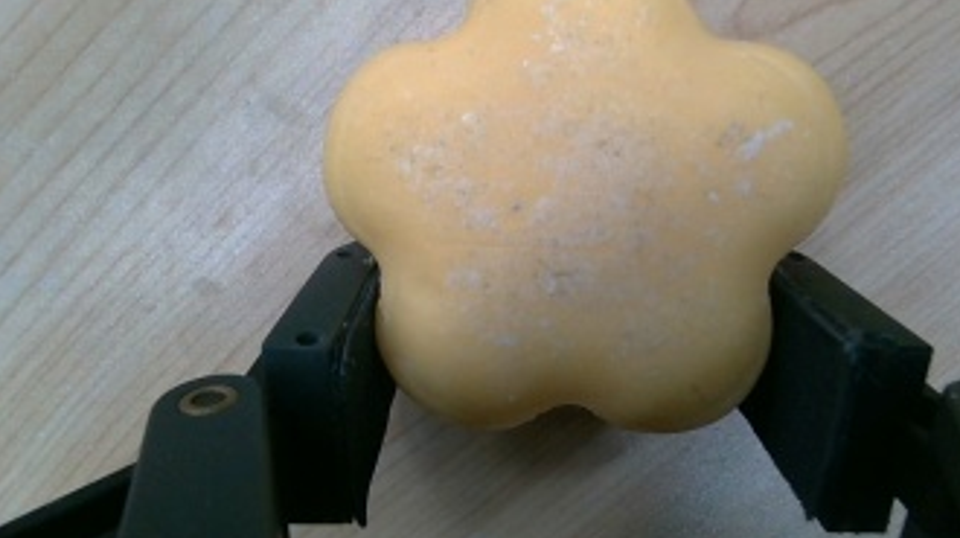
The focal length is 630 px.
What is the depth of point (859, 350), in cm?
6.6
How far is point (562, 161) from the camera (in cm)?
6.8
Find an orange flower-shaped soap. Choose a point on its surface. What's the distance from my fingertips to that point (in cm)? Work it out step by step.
Where the fingertips would meet: at (554, 287), depth: about 11.2 cm
Orange flower-shaped soap: at (589, 155), depth: about 6.8 cm
Forward = object depth - fingertip depth = 6.8 - 11.2 = -4.4 cm
Right of the fingertips: about 0.0 cm
Down from the fingertips: about -1.5 cm
Total distance = sqrt(forward^2 + right^2 + down^2) = sqrt((-4.4)^2 + 0.0^2 + (-1.5)^2) = 4.6 cm
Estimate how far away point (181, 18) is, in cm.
10.5
